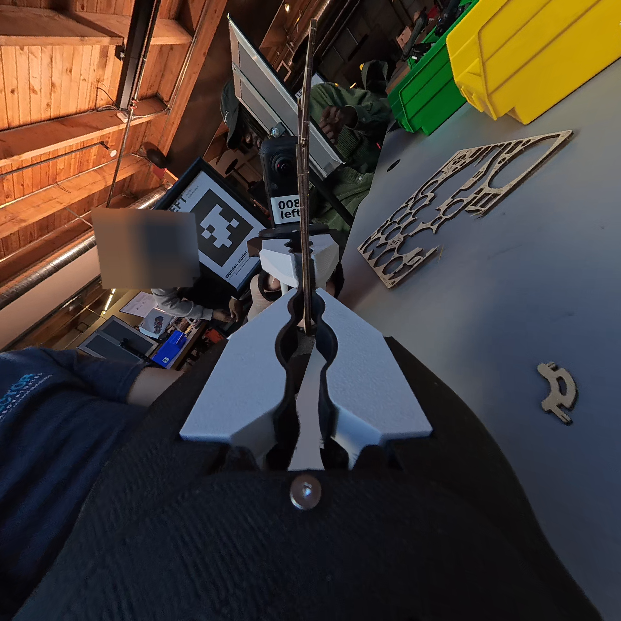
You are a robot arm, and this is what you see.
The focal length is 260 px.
relative depth pixel (215, 43) wrt pixel (77, 416) = 374.6cm.
nearer of pixel (61, 78) and the sheet at (304, 188) = The sheet at (304, 188).
pixel (436, 368) camera depth = 16.9cm.
